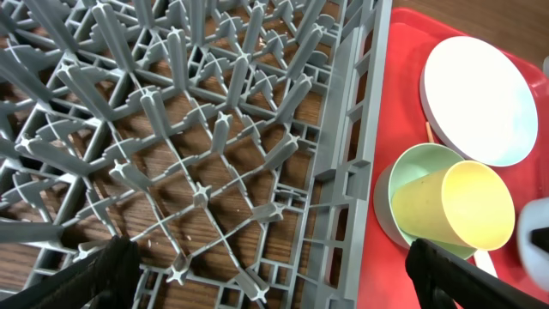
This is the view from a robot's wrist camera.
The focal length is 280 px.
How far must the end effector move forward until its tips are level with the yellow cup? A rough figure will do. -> 5 in
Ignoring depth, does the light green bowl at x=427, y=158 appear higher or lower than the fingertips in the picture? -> Higher
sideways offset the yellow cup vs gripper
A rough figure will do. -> Right by 6 in
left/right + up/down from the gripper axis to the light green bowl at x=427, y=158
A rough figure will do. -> Right by 7 in, then down by 3 in
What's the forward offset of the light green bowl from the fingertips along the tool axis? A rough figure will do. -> 8 in
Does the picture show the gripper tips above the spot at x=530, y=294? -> Yes
